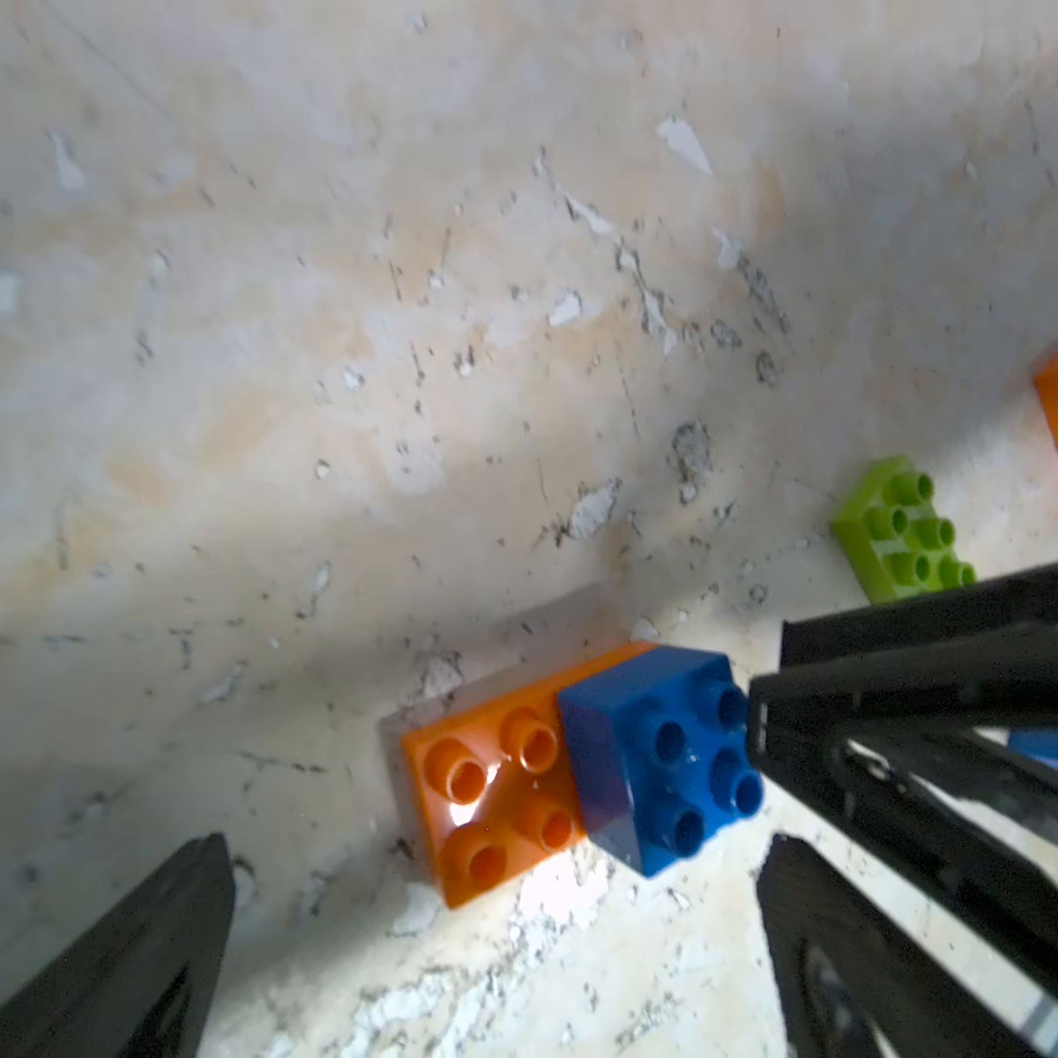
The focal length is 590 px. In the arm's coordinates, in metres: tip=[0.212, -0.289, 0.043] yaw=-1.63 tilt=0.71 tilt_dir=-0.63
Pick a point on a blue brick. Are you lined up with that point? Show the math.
Blue brick: pixel (654, 721)
Spot straight below the gripper: (455, 820)
Error right in the picture ≈ 0.029 m
Error up in the picture ≈ 0.019 m
Picture right, in the arm's axes = (cos(yaw), sin(yaw)) = (cos(-1.63), sin(-1.63)) = (-0.059, -0.998)
Picture up, in the arm's axes = (-sin(yaw), cos(yaw)) = (0.998, -0.059)
Move = error right × picture right + error up × picture up = 0.029 × (-0.059, -0.998) + 0.019 × (0.998, -0.059) = (0.017, -0.030) m
Goal = tip + move = (0.212, -0.289) + (0.017, -0.030) = (0.229, -0.319) m
Distance to move = √(0.017² + (-0.030)²) = 0.034 m
Lined up (within 0.02 m)? 0.034 ≥ 0.02, so no
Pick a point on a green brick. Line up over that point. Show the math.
Green brick: pixel (890, 526)
Spot straight below the gripper: (455, 820)
Error right in the picture ≈ 0.130 m
Error up in the picture ≈ 0.060 m
Picture right, in the arm's axes = (cos(yaw), sin(yaw)) = (cos(-1.63), sin(-1.63)) = (-0.059, -0.998)
Picture up, in the arm's axes = (-sin(yaw), cos(yaw)) = (0.998, -0.059)
Move = error right × picture right + error up × picture up = 0.130 × (-0.059, -0.998) + 0.060 × (0.998, -0.059) = (0.052, -0.133) m
Goal = tip + move = (0.212, -0.289) + (0.052, -0.133) = (0.264, -0.422) m
Distance to move = √(0.052² + (-0.133)²) = 0.143 m
Lined up to begin with (within 0.02 m)? 0.143 ≥ 0.02, so no
